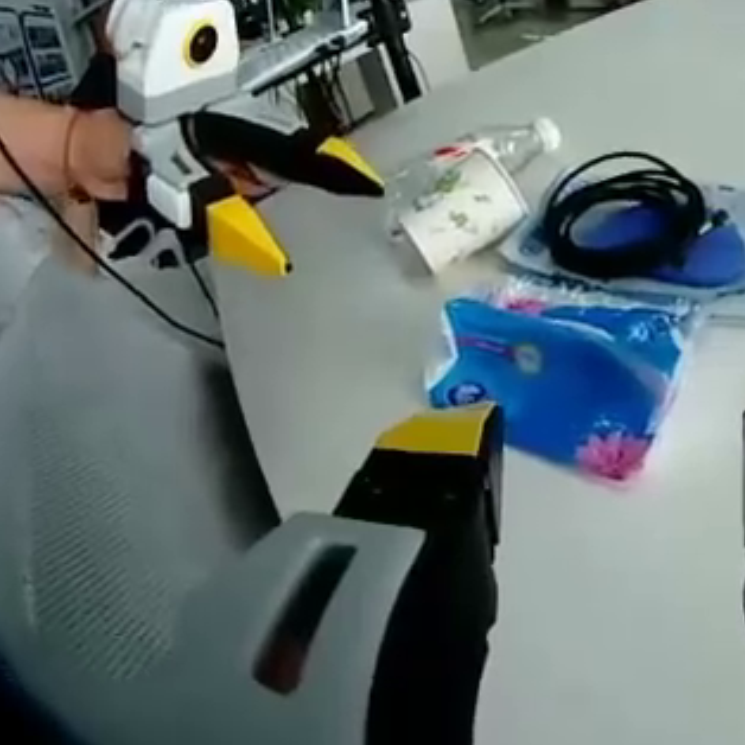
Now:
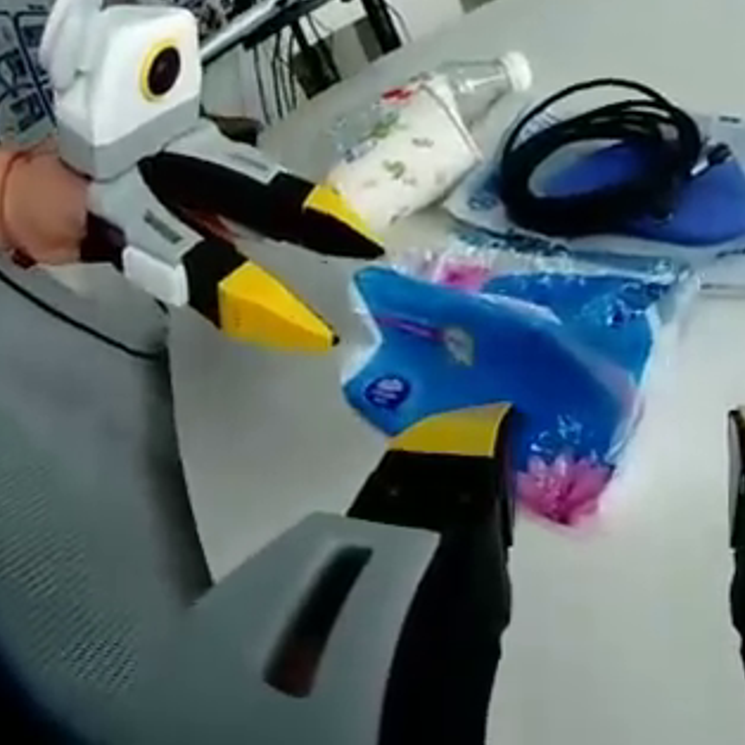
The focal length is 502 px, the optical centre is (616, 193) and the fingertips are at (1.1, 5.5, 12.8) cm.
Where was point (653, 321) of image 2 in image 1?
[677, 339]
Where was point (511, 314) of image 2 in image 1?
[574, 333]
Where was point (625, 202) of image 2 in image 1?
[648, 254]
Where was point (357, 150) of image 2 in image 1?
[424, 201]
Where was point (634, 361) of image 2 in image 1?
[667, 365]
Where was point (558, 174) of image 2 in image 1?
[592, 228]
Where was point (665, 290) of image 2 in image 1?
[682, 319]
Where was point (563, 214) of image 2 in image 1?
[599, 261]
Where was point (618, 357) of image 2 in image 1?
[655, 362]
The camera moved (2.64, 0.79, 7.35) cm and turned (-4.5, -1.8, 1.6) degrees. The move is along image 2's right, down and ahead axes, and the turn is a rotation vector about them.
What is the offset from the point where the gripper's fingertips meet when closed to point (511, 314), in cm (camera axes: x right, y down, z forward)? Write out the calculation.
Match in image 1: (574, 333)
Lens distortion: small
With the camera's turn undone = (574, 333) rotated by (4.5, 1.8, -1.6) degrees = (594, 292)
Shift in x = 594 − 511 = 83 px
Pixels from centre = 594 − 616 = -22 px
Depth = (focal length × move right − pixels from centre × move ahead) ÷ shift = (502 × 2.64 − (-22) × 7.35) ÷ 83 = (1325.28 − (-161.7)) ÷ 83 = 1486.98 ÷ 83 = 17.9 cm
Right of the camera ≈ -3.9 cm
Down from the camera ≈ 4.5 cm
From the fingertips = (right, down, depth) − fingertips = (-3.9, 4.5, 17.9) − (1.1, 5.5, 12.8) = (-5.0, -1.0, 5.1) cm
Between the fingers? no
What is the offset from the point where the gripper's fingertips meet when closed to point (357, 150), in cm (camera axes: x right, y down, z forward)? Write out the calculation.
Match in image 1: (424, 201)
Lens distortion: too large to triangulate
Depth by eye ≈ 26.6 cm
Right of the camera ≈ -15.3 cm
Down from the camera ≈ -2.5 cm
From the fingertips = (right, down, depth) − fingertips = (-15.3, -2.5, 26.6) − (1.1, 5.5, 12.8) = (-16.4, -8.0, 13.8) cm
Between the fingers? no
